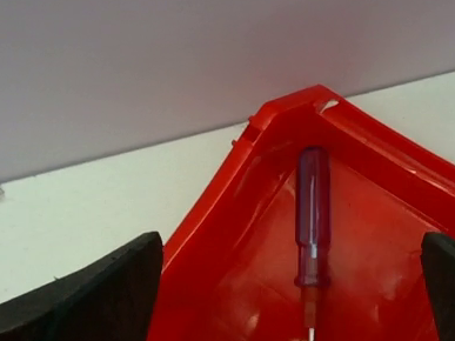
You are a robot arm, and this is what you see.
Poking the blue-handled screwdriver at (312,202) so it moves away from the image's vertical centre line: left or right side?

left

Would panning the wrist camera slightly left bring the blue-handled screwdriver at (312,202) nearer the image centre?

no

